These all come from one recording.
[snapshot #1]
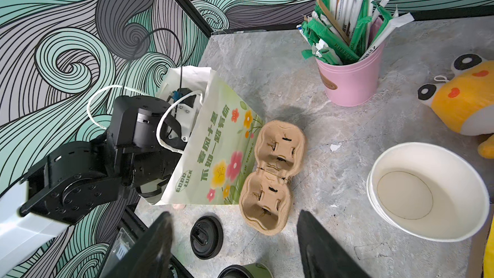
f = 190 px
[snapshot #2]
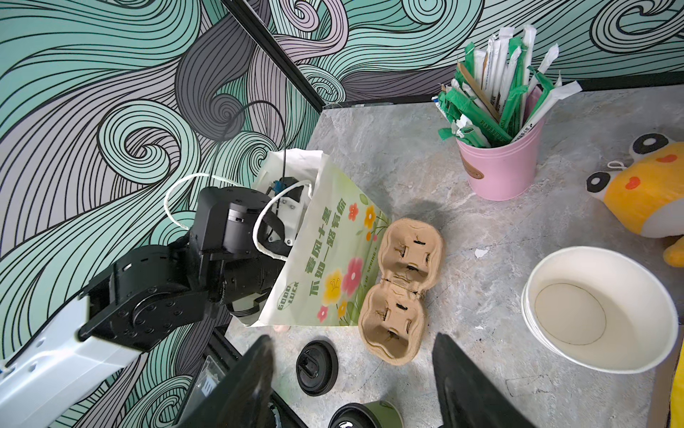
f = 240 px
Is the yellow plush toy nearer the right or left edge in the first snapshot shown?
Right
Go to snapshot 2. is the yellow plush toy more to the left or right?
Right
